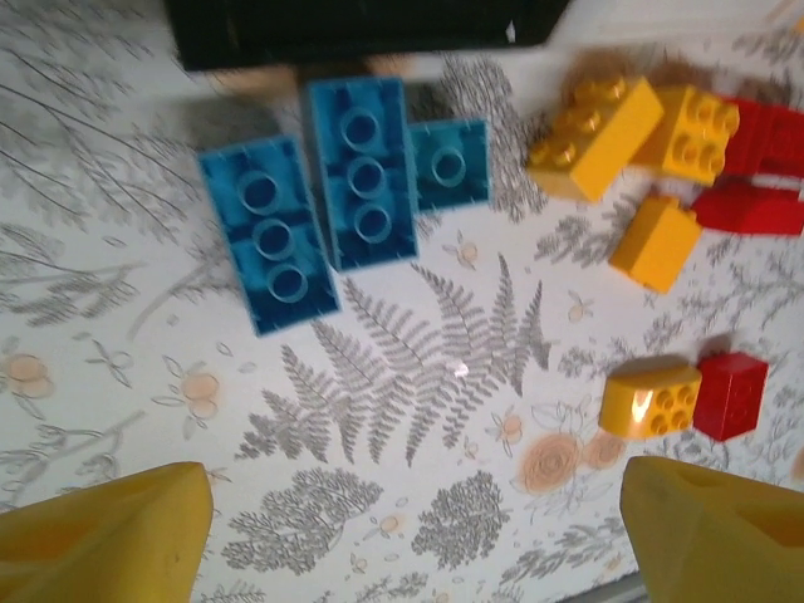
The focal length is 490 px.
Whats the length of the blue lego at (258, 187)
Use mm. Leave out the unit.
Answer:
62
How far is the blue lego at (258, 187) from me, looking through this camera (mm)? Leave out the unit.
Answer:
161
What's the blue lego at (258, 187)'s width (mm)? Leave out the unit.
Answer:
30
